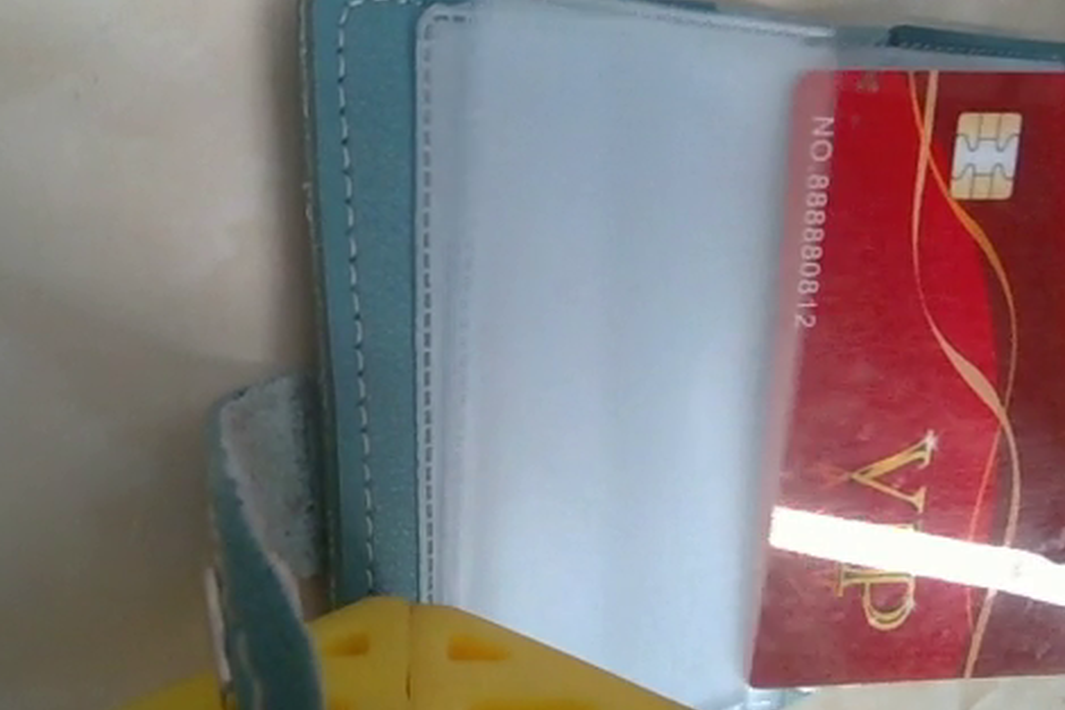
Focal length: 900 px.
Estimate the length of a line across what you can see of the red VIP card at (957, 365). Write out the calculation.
Physical size: about 8.5 cm
Edges: (934, 676), (980, 72)
Apparent size = sqrt((980 - 934)^2 + (676 - 72)^2) = 606 px
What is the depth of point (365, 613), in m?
0.087
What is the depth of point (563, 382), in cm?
10.4
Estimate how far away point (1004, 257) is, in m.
0.114
